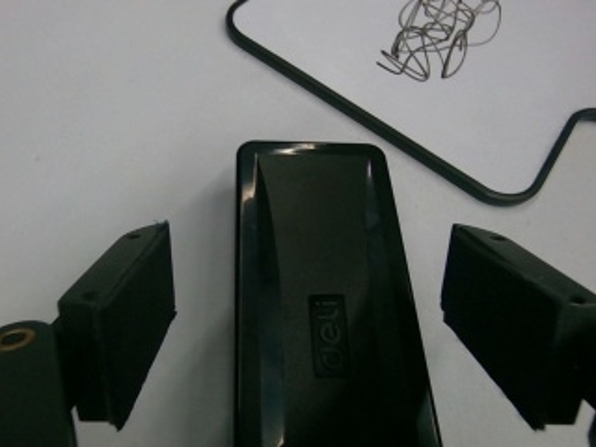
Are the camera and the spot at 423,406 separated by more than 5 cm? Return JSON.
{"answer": true}
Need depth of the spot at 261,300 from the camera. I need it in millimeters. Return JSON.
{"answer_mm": 107}
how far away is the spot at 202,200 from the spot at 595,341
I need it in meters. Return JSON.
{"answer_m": 0.122}
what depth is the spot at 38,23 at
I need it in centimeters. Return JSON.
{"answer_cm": 18.3}
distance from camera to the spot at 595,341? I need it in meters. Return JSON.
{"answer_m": 0.068}
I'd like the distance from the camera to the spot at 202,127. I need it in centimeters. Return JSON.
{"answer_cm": 16.7}
